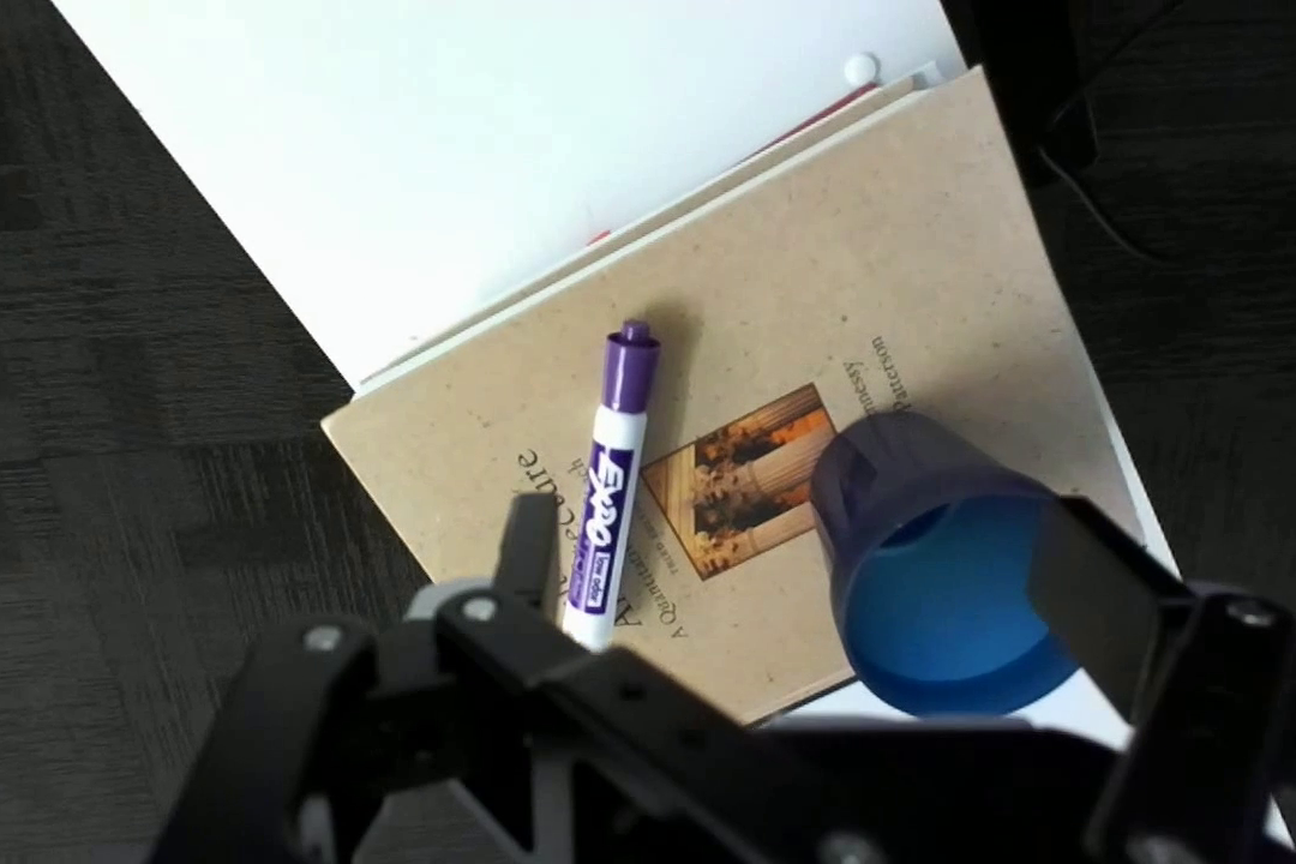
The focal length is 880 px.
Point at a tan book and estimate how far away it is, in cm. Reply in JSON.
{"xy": [845, 292], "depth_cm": 29.3}
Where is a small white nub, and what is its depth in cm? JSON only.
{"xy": [861, 70], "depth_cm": 35.8}
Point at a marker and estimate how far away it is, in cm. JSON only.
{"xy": [631, 343], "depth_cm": 28.3}
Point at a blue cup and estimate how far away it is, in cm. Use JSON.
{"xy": [946, 583], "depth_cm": 30.1}
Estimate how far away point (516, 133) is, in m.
0.363
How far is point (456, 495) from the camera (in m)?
0.313
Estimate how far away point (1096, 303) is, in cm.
103.8
